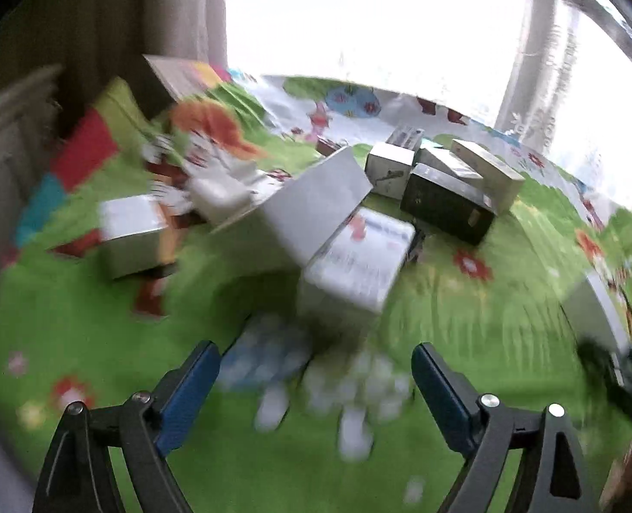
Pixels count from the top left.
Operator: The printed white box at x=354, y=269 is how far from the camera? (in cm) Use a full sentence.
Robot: Relative to the camera, the printed white box at x=354, y=269 sits at a depth of 12.6 cm.
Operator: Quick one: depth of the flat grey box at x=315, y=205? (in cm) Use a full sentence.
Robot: The camera sees the flat grey box at x=315, y=205 at a depth of 13.0 cm.
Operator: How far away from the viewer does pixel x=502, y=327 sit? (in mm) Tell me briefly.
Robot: The distance from the camera to pixel x=502, y=327 is 153 mm.
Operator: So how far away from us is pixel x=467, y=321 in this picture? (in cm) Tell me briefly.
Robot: Pixel x=467, y=321 sits 15.6 cm from the camera.
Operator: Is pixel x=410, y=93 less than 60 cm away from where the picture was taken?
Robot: yes
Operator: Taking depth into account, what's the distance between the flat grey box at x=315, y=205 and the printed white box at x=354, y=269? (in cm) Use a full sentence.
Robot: The direct distance between the flat grey box at x=315, y=205 and the printed white box at x=354, y=269 works out to 3.7 cm.
